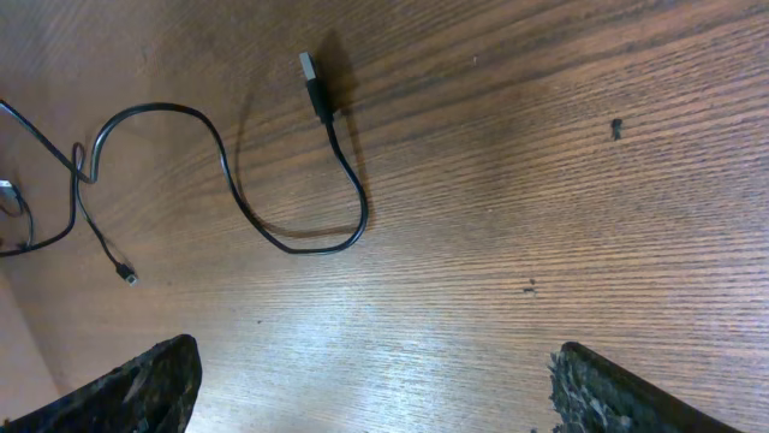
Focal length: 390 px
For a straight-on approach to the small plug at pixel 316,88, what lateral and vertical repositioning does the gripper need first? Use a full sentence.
Centering the claw on the small plug at pixel 316,88 means moving it 32 mm to the left and 49 mm up.

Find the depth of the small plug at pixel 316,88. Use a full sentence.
Measured from the camera, the small plug at pixel 316,88 is 186 mm away.

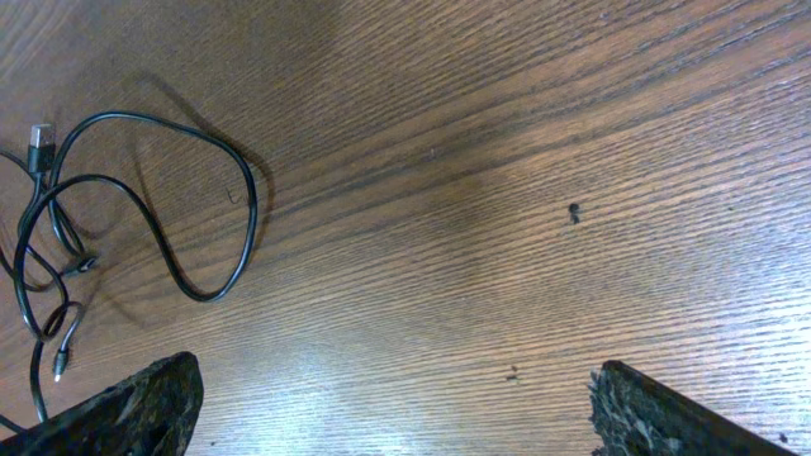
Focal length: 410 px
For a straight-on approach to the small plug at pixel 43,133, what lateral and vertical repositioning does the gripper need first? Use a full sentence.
Centering the claw on the small plug at pixel 43,133 means moving it 227 mm to the left and 18 mm up.

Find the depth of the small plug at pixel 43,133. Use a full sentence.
Measured from the camera, the small plug at pixel 43,133 is 257 mm away.

